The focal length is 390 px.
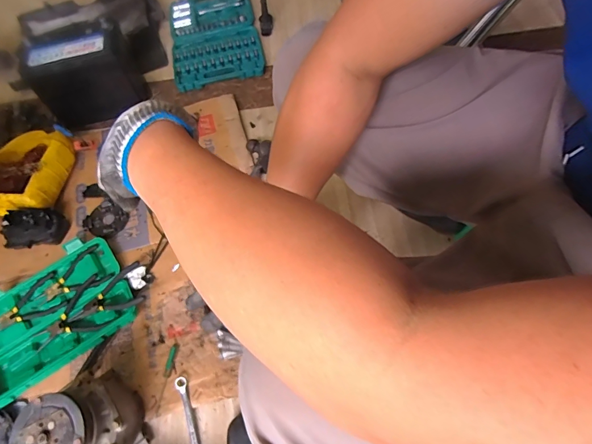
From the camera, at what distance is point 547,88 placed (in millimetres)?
419

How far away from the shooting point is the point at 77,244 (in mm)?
772

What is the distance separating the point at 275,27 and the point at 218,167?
1.082 m

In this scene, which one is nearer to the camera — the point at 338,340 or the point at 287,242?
the point at 338,340

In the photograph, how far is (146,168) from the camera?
0.845ft

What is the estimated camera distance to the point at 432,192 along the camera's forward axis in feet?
1.624

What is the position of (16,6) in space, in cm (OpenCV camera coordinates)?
(-115.7, -89.1, 143.6)

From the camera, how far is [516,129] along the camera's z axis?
43.5 cm

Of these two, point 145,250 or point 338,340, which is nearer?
point 338,340

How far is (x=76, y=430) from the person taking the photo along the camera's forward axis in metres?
0.493

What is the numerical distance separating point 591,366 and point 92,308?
781 millimetres

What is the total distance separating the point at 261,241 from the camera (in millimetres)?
194

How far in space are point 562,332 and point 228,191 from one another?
6.43 inches

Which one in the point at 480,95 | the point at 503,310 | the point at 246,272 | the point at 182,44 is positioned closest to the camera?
the point at 503,310

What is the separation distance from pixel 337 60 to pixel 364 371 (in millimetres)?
300

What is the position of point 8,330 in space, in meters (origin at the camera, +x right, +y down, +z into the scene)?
(-0.564, 0.213, 0.715)

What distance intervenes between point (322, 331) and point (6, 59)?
1256mm

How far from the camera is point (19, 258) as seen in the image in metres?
0.784

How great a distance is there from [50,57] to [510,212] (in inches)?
38.71

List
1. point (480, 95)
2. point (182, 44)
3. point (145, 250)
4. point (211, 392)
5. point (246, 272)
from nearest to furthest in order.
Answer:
point (246, 272), point (480, 95), point (211, 392), point (145, 250), point (182, 44)

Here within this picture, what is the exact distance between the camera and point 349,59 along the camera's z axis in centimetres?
36.5

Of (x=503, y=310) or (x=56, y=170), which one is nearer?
(x=503, y=310)

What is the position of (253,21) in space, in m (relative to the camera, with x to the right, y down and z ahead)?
(-0.139, -0.638, 1.188)
